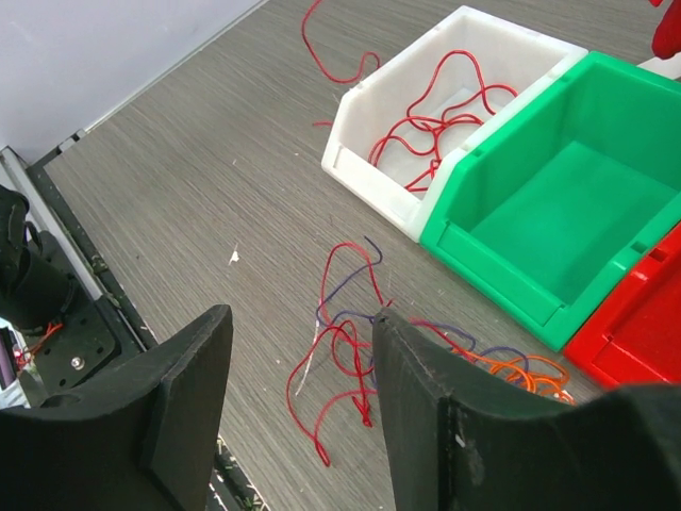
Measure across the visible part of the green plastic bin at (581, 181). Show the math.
Actual size ≈ 18.2 cm
Edges: (478, 287), (676, 83)
Size in the image = √((676 − 478)² + (287 − 83)²) = 284 px
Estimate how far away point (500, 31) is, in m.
0.372
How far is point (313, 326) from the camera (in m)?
0.366
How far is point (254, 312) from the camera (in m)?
0.388
